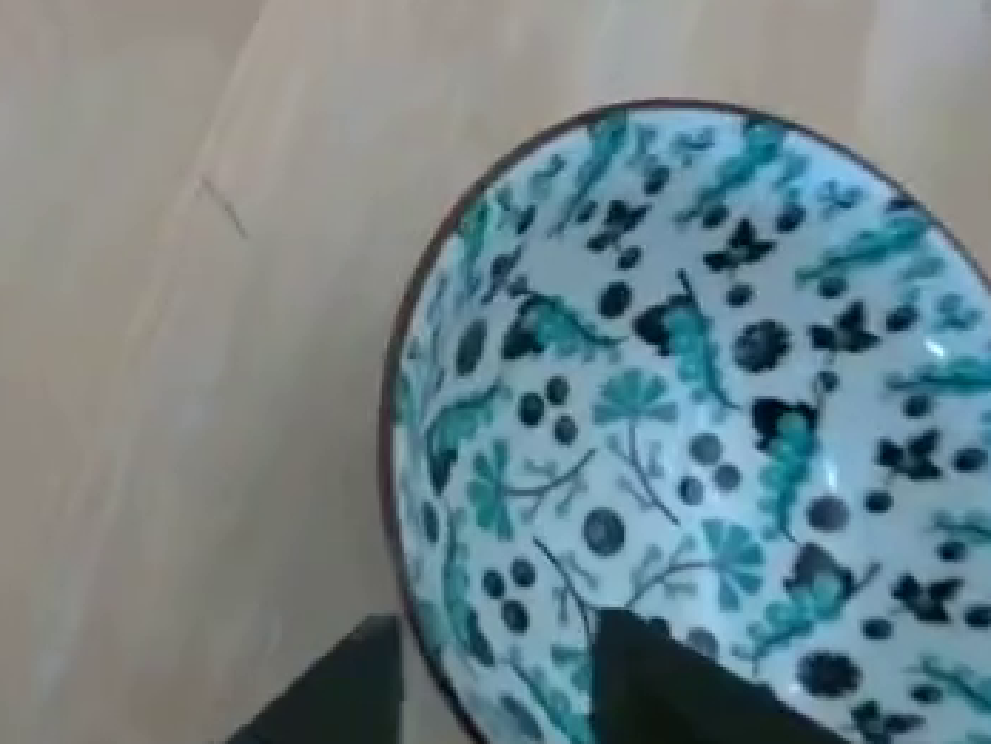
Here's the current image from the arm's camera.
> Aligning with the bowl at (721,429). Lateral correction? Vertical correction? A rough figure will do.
5cm to the right, then 1cm up.
